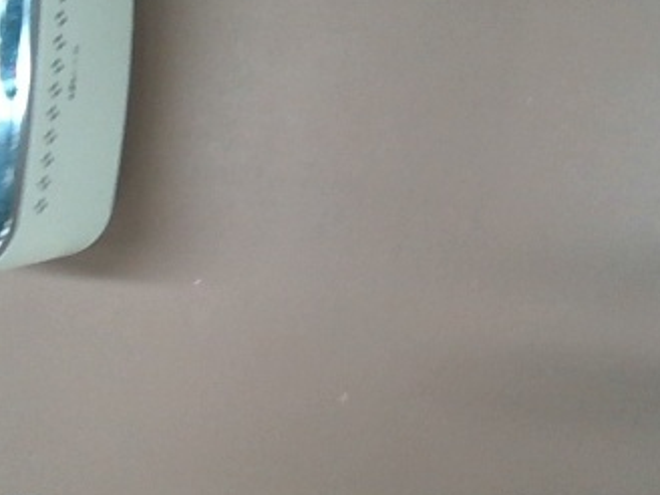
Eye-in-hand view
Prompt: Is distance camera to the point at (306, 399) smaller than 100 centimeters?
a: Yes b: No
Response: a

Prompt: Is distance camera to the point at (544, 481) smaller than 86 centimeters?
a: No b: Yes
Response: b

Prompt: Is distance camera to the point at (574, 320) smaller than 30 centimeters?
a: No b: Yes
Response: a

Prompt: Is distance camera to the point at (33, 123) smaller than 100 centimeters?
a: No b: Yes
Response: b

Prompt: Is distance camera to the point at (524, 31) smaller than 100 centimeters?
a: No b: Yes
Response: b

Prompt: Is distance camera to the point at (389, 326) smaller than 34 centimeters?
a: Yes b: No
Response: b

Prompt: In this picture, how far from the camera is the point at (296, 248)?
a: 57.9 centimeters b: 88.6 centimeters c: 37.9 centimeters d: 24.8 centimeters
Response: a

